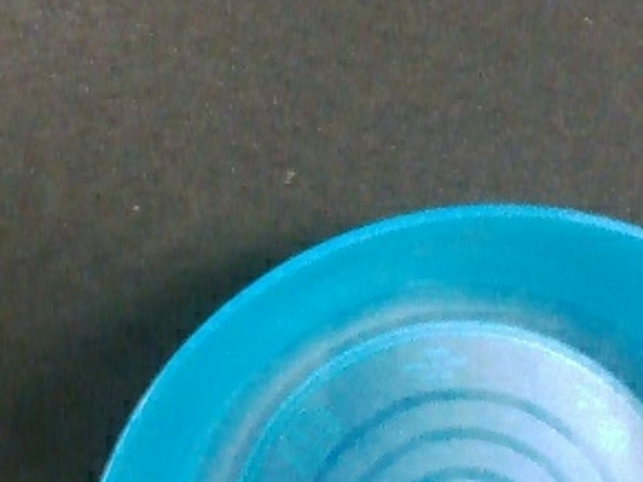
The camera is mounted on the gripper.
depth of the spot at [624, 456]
23.1 cm
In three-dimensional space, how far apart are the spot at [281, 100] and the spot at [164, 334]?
4.6 cm
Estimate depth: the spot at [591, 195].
23.4 cm
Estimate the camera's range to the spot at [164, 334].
23.2 cm
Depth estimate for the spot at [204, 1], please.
23.3 cm
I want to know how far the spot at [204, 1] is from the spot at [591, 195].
7.5 cm
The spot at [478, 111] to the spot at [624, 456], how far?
6.4 cm
